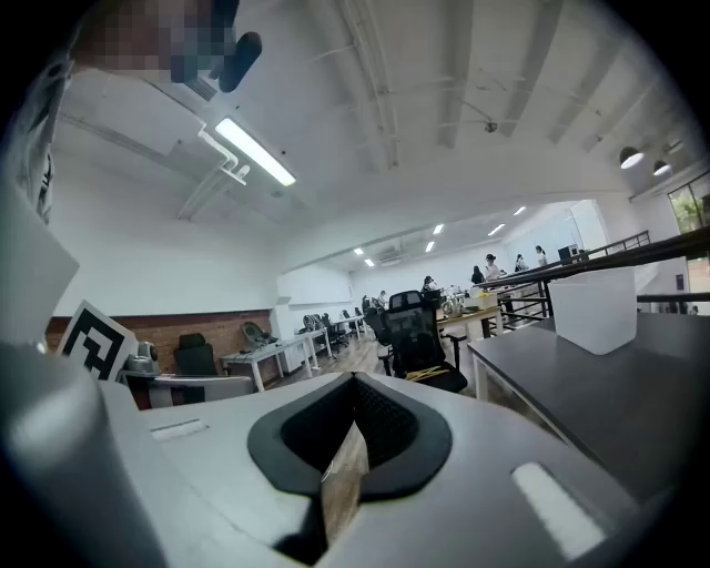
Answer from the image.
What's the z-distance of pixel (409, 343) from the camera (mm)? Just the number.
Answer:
1446
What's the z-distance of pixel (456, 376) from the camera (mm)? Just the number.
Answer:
1019
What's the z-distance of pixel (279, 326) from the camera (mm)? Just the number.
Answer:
3139
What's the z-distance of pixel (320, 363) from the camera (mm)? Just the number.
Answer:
3625
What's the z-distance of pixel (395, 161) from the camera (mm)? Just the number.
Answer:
2562
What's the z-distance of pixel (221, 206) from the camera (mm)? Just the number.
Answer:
2224
